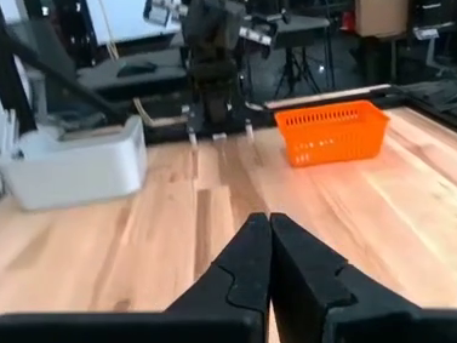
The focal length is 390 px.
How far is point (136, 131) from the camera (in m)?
0.576
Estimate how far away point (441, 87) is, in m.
3.453
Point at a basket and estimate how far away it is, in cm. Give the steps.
Pixel: (331, 132)
Edges: (285, 139), (386, 126)
Apparent span = √((386 - 285)² + (139 - 126)²) = 102 px
Real span ≈ 14.0 cm
Depth = focal length · real span / apparent span = 390 · 14.0 / 102 = 53.5 cm
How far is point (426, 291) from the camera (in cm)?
31.6
